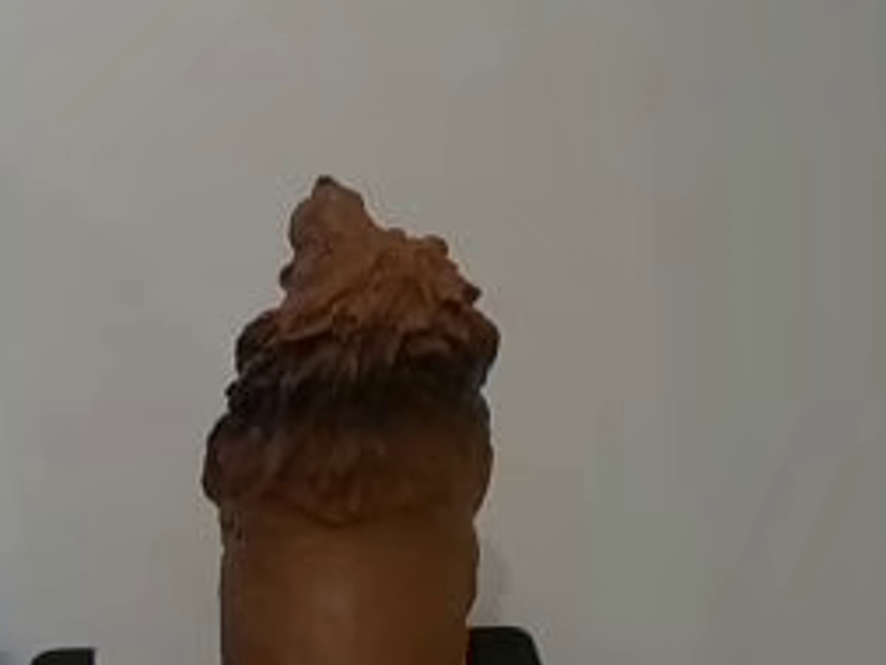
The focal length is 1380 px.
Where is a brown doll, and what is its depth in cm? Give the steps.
Location: (348, 519)
Opposite edges: (223, 565), (473, 595)
Span in the image = √((473 − 223)² + (595 − 565)²) = 252 px
Real span ≈ 3.1 cm
Depth = focal length × real span / span in the image = 1380 × 3.1 / 252 = 17.0 cm
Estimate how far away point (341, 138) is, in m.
0.270
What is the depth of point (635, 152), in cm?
27.2
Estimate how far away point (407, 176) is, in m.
0.264
